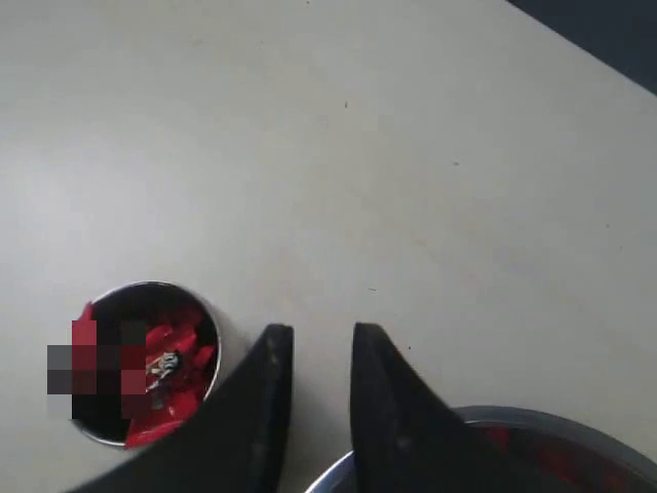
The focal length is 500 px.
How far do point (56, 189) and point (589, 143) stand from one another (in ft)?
1.13

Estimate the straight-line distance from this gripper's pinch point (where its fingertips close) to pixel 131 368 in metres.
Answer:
0.12

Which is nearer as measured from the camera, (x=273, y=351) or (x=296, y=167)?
(x=273, y=351)

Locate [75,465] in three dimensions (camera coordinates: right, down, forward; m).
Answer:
(-0.129, 0.123, 0.262)

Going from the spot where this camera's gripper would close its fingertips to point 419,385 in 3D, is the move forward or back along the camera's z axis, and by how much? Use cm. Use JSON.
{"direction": "back", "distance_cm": 3.1}

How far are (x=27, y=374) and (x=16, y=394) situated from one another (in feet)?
0.04

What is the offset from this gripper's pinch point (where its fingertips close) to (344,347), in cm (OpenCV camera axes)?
(1.0, 3.6, 16.2)

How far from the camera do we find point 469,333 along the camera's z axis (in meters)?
0.28

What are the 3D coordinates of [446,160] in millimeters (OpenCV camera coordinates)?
(77, -42, 329)

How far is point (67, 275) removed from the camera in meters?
0.30

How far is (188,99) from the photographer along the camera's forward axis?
1.167 ft

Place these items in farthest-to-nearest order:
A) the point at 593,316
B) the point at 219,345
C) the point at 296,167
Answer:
the point at 296,167, the point at 593,316, the point at 219,345

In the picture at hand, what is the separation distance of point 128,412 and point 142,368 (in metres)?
0.02

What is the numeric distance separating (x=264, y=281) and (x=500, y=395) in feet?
0.47

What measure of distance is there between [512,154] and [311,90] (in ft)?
0.47

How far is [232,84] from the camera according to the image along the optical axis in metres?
0.36

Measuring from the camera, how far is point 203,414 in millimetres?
78

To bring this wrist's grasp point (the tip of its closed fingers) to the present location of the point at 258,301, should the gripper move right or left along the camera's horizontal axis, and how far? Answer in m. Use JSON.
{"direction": "left", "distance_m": 0.040}

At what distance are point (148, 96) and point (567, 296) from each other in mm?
301

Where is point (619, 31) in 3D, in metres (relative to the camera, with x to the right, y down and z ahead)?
(0.212, -0.141, 0.369)

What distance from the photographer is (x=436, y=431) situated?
0.243ft

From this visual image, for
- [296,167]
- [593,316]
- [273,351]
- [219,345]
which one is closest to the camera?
[273,351]

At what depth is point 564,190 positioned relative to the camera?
31.8cm

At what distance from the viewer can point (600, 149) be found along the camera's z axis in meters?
0.33

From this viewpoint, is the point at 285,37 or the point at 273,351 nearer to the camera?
the point at 273,351

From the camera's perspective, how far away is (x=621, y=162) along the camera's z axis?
1.066 ft

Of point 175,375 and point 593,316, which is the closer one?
point 175,375
